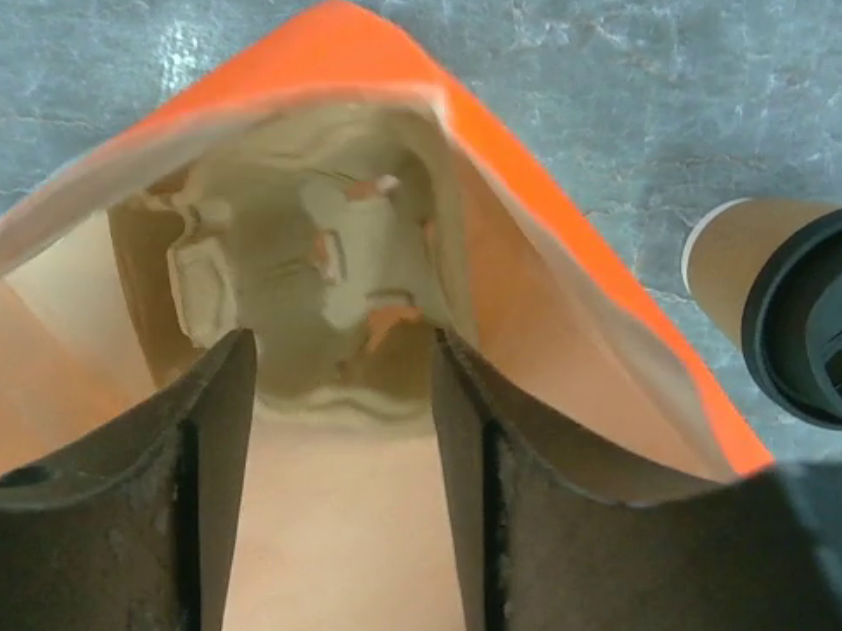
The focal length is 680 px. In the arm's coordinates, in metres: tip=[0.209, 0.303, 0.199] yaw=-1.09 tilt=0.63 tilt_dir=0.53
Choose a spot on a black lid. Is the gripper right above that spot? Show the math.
Black lid: at (825, 315)
Spot straight below the gripper: (359, 204)
Error right in the image ≈ 0.165 m
Error up in the image ≈ -0.023 m
Image right, in the arm's axes = (cos(yaw), sin(yaw)) = (cos(-1.09), sin(-1.09)) = (0.462, -0.887)
Image up, in the arm's axes = (-sin(yaw), cos(yaw)) = (0.887, 0.462)
Move = error right × image right + error up × image up = 0.165 × (0.462, -0.887) + (-0.023) × (0.887, 0.462) = (0.056, -0.157) m
Goal = tip + move = (0.209, 0.303) + (0.056, -0.157) = (0.265, 0.146) m
Distance to move = √(0.056² + (-0.157)²) = 0.167 m
Lined up (within 0.02 m)? 0.167 ≥ 0.02, so no
